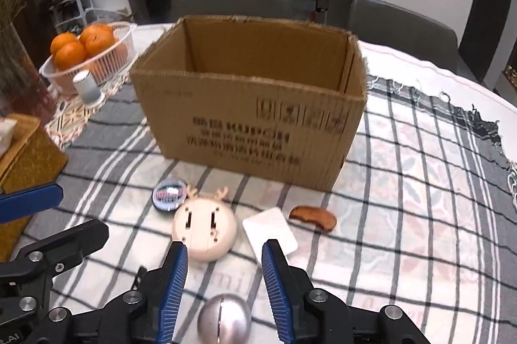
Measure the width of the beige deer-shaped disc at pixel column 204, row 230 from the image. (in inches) 2.7 inches
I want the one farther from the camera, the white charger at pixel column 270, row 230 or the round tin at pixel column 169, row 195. the round tin
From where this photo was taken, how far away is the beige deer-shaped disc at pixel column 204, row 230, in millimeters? 258 millimeters
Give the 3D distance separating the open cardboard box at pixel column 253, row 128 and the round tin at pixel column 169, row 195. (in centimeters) 13.0 centimeters
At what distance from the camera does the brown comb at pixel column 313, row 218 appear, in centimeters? 27.6 centimeters
